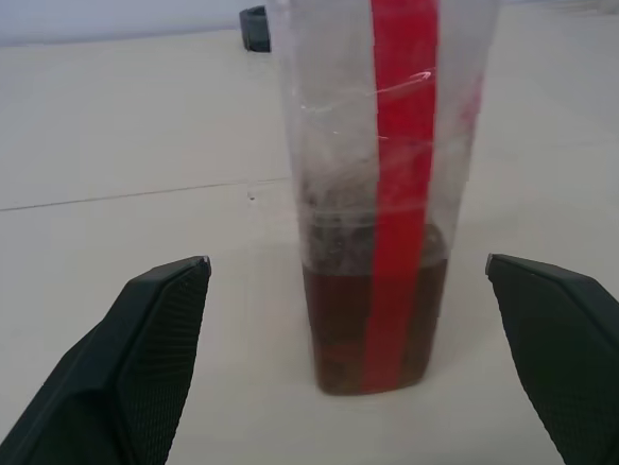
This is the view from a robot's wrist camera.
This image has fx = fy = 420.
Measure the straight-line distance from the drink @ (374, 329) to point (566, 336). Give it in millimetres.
They're about 62 mm apart.
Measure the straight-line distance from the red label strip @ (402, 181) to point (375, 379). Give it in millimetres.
They're about 75 mm apart.
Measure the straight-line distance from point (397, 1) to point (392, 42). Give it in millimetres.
They're about 7 mm apart.
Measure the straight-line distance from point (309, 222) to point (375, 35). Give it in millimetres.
They're about 46 mm apart.
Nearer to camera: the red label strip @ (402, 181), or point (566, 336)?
point (566, 336)
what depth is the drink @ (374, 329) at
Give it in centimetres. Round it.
The depth is 13 cm.
